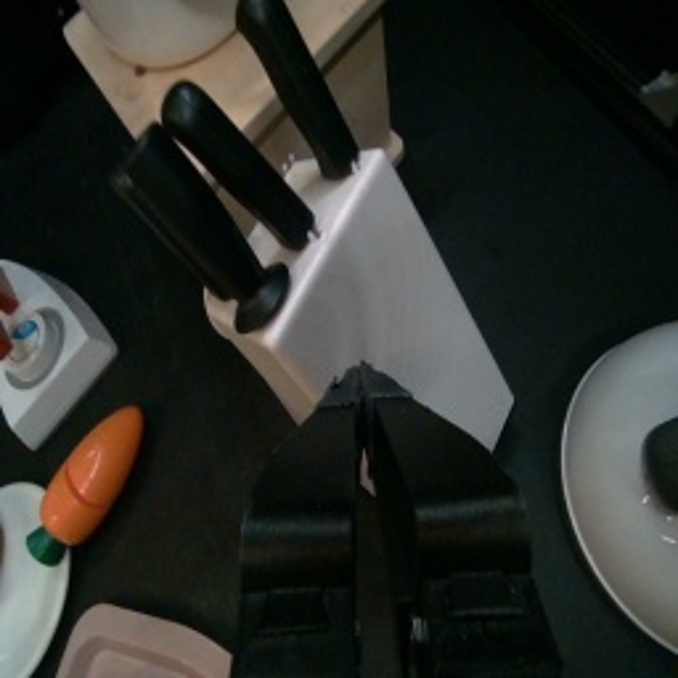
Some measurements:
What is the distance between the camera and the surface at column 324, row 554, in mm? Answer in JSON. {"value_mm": 70}
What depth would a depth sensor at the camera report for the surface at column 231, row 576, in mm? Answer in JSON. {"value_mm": 260}
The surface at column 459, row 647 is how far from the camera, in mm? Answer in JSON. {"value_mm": 64}
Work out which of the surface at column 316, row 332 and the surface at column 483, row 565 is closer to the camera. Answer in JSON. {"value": "surface at column 483, row 565"}
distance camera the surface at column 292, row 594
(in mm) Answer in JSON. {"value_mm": 70}
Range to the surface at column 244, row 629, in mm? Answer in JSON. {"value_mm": 67}
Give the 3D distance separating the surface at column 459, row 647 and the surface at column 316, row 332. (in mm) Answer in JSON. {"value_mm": 99}
